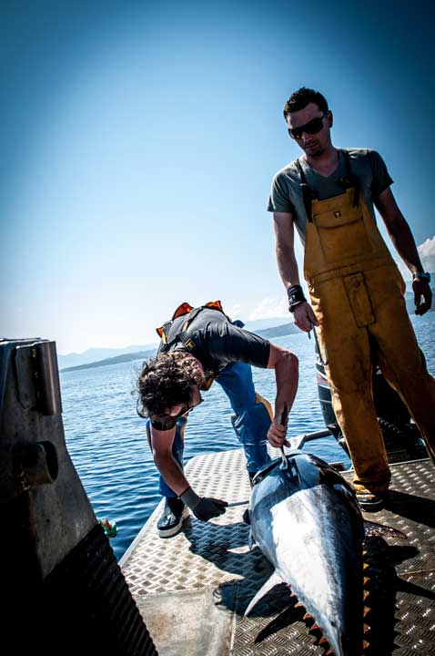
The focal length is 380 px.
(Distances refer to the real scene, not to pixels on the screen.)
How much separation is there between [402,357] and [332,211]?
1195 mm

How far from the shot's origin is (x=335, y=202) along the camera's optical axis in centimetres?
289

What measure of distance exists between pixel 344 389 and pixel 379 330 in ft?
1.67

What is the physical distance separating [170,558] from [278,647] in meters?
1.18

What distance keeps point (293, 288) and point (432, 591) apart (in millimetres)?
2047

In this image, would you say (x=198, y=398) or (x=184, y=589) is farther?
(x=198, y=398)

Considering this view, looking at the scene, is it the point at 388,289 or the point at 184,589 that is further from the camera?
the point at 388,289

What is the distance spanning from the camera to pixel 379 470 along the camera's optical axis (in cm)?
277

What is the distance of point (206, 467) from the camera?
4949 mm

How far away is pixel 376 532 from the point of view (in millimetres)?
2186

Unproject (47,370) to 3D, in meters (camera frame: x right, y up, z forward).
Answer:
(-0.54, -0.13, 1.20)

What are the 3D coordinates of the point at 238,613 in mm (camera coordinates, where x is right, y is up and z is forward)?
(107, -1432, 1905)

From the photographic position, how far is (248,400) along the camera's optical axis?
11.7 feet

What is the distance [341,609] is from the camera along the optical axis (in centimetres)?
137

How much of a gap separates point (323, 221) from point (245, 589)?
8.17 ft

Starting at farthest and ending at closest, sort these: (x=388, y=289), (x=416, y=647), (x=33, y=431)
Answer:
(x=388, y=289)
(x=416, y=647)
(x=33, y=431)

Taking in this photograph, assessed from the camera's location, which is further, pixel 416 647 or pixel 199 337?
pixel 199 337

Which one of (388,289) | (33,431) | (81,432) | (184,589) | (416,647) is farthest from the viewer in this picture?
(81,432)

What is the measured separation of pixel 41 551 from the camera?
1.08m

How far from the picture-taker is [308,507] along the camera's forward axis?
1.80 metres

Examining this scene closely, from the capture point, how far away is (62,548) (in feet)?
3.78

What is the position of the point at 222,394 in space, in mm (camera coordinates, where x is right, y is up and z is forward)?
(287, -3837, 21781)

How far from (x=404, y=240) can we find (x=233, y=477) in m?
3.03
